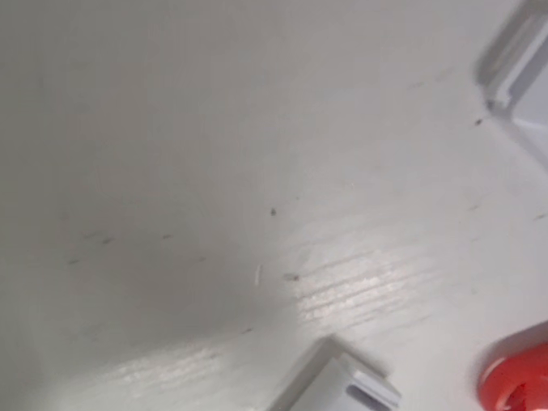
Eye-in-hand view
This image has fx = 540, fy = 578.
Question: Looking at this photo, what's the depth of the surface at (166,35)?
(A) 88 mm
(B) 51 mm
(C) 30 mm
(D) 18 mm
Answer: A

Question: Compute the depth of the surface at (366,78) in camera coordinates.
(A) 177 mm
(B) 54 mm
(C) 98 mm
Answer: C

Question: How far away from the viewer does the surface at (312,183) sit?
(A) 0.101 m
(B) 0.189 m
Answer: A

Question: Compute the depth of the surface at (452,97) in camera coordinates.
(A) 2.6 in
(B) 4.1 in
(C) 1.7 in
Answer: B

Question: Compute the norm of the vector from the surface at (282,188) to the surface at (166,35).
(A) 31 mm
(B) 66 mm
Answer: A

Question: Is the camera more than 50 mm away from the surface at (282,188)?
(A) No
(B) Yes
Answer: B

